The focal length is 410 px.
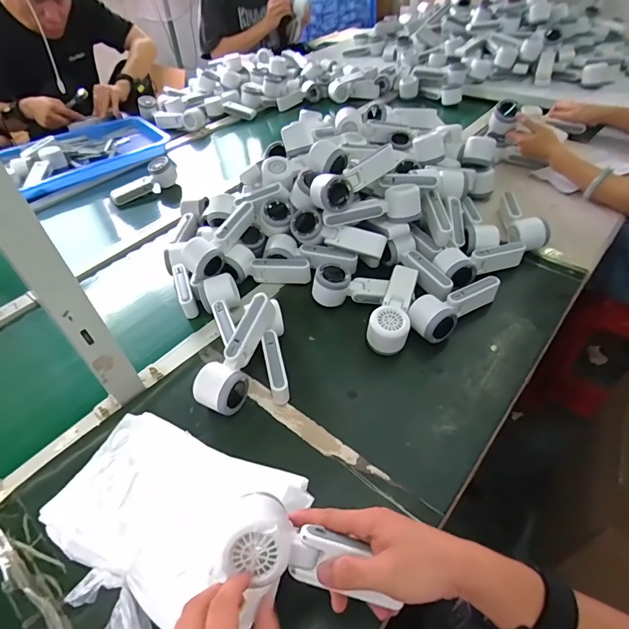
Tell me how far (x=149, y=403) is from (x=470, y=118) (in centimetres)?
125.8

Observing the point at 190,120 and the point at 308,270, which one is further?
the point at 190,120

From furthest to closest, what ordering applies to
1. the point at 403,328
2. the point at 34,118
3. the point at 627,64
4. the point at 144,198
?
the point at 34,118 → the point at 627,64 → the point at 144,198 → the point at 403,328

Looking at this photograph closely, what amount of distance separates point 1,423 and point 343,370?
49.4 cm

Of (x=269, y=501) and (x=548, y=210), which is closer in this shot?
(x=269, y=501)

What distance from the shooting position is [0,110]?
1284 millimetres

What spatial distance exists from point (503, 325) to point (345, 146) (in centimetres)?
41.8

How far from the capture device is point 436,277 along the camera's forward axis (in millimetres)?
677

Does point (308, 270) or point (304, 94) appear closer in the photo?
point (308, 270)

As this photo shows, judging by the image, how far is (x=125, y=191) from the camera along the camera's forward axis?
1.002 metres

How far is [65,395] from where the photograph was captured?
0.611m

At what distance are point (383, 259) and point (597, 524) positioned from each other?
1.914 ft

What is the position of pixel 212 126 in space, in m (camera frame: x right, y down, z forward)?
(-0.326, -0.600, 1.313)

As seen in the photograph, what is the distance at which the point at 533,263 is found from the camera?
0.750 metres

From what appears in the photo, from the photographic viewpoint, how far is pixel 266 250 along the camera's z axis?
28.95 inches

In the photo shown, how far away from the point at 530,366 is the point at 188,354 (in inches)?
20.22

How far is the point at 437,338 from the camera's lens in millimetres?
618

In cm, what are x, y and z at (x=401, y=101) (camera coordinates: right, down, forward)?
(29.1, -71.2, 137.9)

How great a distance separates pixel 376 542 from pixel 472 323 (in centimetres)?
42.1

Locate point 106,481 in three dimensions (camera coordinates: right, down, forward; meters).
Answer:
(-0.222, 0.178, 0.440)

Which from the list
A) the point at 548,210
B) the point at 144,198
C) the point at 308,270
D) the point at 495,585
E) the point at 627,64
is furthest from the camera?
the point at 627,64

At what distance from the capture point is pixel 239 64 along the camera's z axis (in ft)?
4.731

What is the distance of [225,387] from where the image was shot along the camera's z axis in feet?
1.742
